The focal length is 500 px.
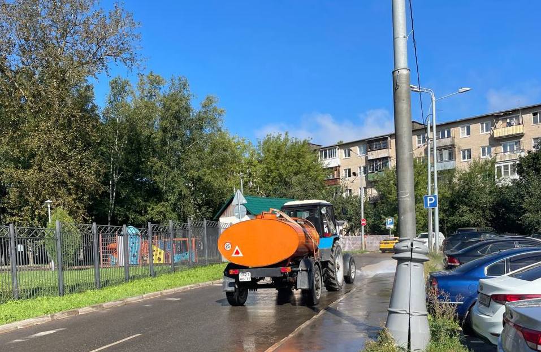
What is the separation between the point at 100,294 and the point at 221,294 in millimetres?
3775

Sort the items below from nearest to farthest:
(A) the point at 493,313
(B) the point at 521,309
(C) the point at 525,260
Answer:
(B) the point at 521,309 → (A) the point at 493,313 → (C) the point at 525,260

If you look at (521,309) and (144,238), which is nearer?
(521,309)

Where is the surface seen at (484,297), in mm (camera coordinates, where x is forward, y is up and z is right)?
(7375, -1787, 3150)

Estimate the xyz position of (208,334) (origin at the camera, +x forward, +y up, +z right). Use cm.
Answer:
(941, -297, -116)

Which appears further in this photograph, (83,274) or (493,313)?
(83,274)

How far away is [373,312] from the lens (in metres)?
11.2

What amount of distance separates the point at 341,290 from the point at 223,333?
23.1ft

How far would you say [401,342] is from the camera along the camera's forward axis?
6.52 metres

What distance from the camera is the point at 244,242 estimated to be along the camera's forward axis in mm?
12398

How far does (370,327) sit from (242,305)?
4604 mm

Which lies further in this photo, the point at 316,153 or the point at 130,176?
the point at 316,153

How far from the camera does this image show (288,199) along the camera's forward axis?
164ft

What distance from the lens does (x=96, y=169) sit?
3688 centimetres

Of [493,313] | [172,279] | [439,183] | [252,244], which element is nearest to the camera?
[493,313]

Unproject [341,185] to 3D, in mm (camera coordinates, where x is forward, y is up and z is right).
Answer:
(70250, -1346, 9977)

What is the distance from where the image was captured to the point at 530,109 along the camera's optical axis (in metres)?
56.9

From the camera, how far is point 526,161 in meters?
47.7

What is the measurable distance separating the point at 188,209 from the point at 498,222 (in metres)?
30.2

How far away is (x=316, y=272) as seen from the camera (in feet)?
43.1

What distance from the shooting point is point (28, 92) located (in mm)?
32938

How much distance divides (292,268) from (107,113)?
35101 millimetres

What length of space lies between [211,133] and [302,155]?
24.6 m
